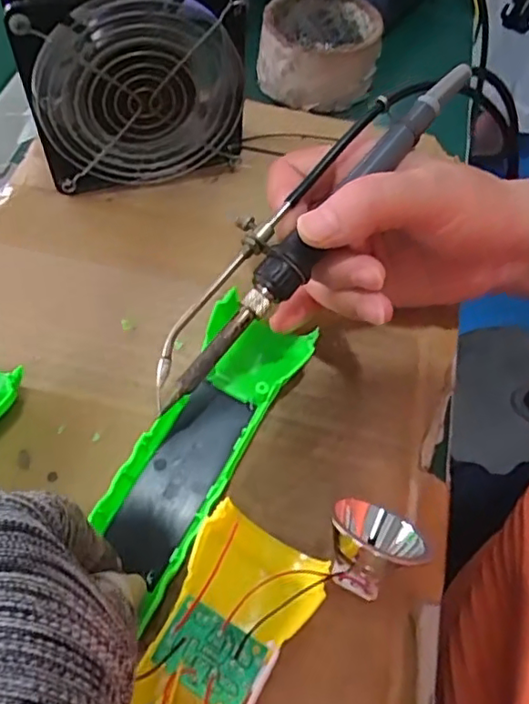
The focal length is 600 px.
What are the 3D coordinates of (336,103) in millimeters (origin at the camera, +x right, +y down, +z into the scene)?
(51, -177, 420)

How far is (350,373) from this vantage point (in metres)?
0.316

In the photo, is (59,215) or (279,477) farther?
(59,215)

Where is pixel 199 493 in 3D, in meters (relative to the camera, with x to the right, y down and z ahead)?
(-0.035, 0.075, 0.326)

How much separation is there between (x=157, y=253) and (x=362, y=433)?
15.7 centimetres

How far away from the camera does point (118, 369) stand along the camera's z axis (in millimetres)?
307

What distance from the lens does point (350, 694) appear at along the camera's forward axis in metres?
0.243

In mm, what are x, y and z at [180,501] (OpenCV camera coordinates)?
(-45, 79, 324)

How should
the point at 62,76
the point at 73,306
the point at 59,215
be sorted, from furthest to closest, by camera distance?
the point at 59,215 > the point at 73,306 > the point at 62,76

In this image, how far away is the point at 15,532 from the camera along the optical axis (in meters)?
0.163

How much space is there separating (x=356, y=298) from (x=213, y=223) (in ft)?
0.428

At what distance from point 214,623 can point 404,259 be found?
7.39 inches

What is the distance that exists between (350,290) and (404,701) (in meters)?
0.165

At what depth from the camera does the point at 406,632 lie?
0.257 metres

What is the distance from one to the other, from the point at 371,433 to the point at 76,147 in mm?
227

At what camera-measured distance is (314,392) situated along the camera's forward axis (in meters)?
0.308

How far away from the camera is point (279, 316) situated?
28.3cm

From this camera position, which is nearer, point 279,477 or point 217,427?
point 279,477

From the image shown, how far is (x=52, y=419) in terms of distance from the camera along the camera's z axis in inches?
11.46

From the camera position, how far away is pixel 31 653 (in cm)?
13.9

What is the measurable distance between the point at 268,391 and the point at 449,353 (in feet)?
0.365

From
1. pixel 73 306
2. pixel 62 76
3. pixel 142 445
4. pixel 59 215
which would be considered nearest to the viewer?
pixel 142 445

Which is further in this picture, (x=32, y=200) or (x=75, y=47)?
(x=32, y=200)
